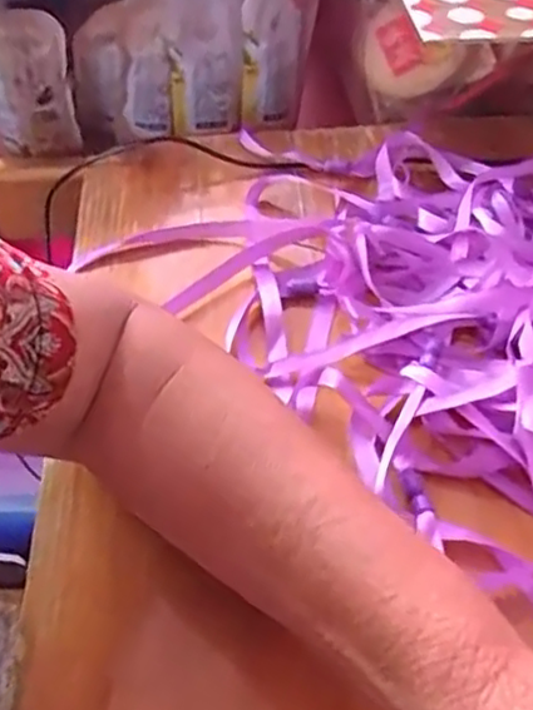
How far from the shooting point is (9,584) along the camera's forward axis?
1075 mm

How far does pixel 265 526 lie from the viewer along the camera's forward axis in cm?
25.3

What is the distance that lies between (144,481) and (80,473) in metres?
0.063

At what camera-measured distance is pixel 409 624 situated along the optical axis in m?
0.215

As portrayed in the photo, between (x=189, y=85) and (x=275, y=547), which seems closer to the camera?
(x=275, y=547)

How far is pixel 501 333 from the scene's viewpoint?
15.59 inches

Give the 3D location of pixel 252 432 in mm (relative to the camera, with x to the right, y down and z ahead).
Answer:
(-5, 26, 268)

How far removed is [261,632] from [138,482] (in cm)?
7.1

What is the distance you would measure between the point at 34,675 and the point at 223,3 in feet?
1.508

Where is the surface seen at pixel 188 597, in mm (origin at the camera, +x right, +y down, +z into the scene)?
(-31, 94, 309)

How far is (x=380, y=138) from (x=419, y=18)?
0.344 feet

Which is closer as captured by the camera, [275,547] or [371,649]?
[371,649]

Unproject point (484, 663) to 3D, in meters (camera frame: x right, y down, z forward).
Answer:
(0.053, 0.076, 0.203)

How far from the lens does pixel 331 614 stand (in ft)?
0.778

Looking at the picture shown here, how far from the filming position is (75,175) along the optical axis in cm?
55.6

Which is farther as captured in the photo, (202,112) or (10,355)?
(202,112)

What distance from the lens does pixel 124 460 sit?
0.304 meters

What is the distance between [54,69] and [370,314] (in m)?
0.333

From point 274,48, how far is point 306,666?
44.1 cm

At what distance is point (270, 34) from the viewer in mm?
559

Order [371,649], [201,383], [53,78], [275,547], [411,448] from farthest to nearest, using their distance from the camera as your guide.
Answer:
[53,78], [411,448], [201,383], [275,547], [371,649]

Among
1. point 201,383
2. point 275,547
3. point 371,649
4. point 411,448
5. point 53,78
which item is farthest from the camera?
point 53,78

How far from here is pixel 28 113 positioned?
582mm
